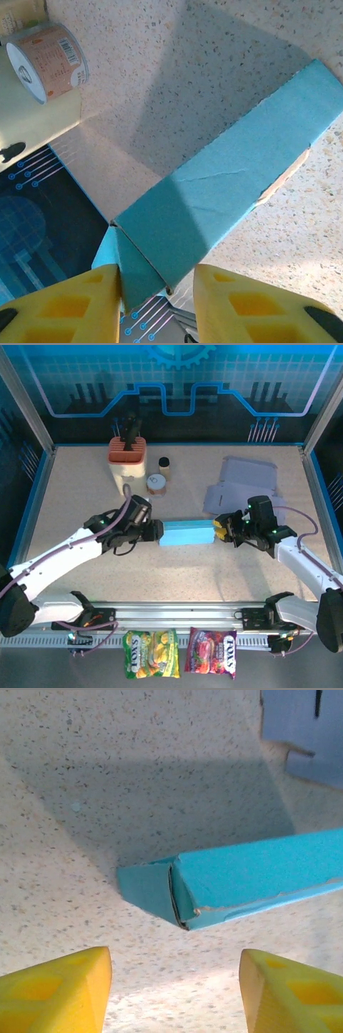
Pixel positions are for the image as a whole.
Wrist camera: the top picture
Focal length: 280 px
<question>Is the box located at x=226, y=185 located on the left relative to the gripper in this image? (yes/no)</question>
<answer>no</answer>
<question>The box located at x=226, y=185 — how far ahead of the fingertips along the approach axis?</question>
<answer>2.2cm</answer>
